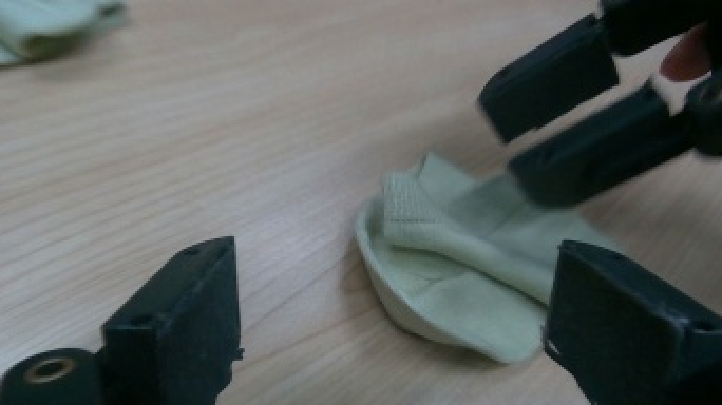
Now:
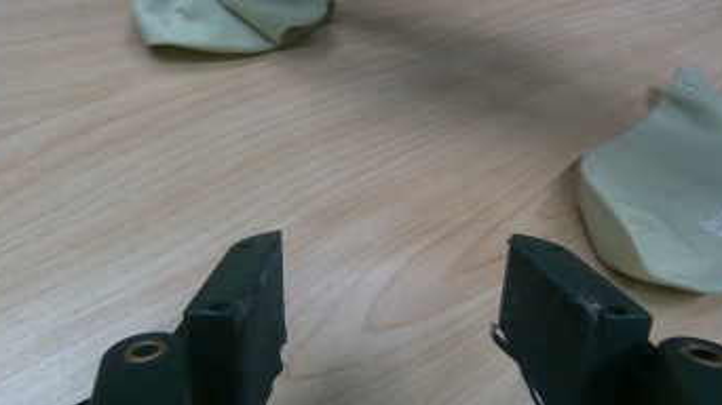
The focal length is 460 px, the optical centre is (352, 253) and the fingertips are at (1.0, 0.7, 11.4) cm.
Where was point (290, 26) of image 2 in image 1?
[28, 34]
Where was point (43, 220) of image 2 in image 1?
out of view
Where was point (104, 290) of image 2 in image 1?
out of view
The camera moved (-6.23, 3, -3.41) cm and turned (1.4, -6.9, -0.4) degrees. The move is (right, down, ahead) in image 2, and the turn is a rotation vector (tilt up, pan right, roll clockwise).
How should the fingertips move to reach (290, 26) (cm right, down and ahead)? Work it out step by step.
Match in image 1: (28, 34)
Lens distortion: small
Without the rotation = (28, 34) rotated by (-1.4, 6.9, 0.4) degrees = (109, 61)
Disparity in x = 109 - 290 = -181 px
Pixels from centre = 109 - 352 = -243 px
Depth = (focal length * move right - pixels from centre * move ahead) / disparity = (460 * (-6.23) - (-243) * (-3.41)) / (-181) = (-2865.8 - 828.63) / (-181) = -3694.43 / (-181) = 20.4 cm
Right of the camera = (x - centre x) * depth / focal length = (290 - 352) * 20.4 / 460 = -2.7 cm
Down from the camera = (y - centre y) * depth / focal length = (26 - 253) * 20.4 / 460 = -10.1 cm
From the fingertips = (right, down, depth) - fingertips = (-2.7, -10.1, 20.4) - (1.0, 0.7, 11.4) = (-3.7, -10.8, 9.0) cm
Is that point where the fingertips would close? no
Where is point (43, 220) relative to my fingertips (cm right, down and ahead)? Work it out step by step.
Match in image 1: out of view, so can't triangulate
Depth by eye ≈ 13.9 cm
Right of the camera ≈ -9.5 cm
Down from the camera ≈ -1.0 cm
From the fingertips = (right, down, depth) - fingertips = (-9.5, -1.0, 13.9) - (1.0, 0.7, 11.4) = (-10.5, -1.7, 2.5) cm
Is that point where the fingertips would close? no
